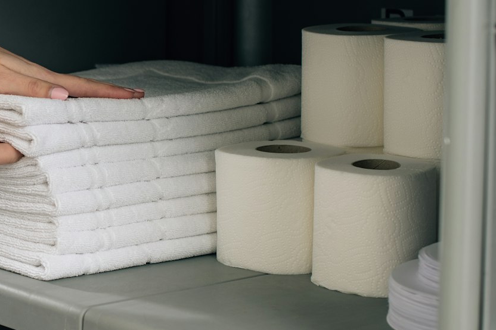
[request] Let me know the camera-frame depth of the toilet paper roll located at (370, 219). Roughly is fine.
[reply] Estimated at 1.6 meters.
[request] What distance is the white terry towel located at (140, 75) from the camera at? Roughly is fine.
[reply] Looks like 1.9 meters.
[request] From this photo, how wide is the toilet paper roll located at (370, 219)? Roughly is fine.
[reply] It's about 0.1 meters across.
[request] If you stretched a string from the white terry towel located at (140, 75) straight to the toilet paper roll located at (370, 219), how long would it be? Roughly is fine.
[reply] Somewhere around 0.4 meters.
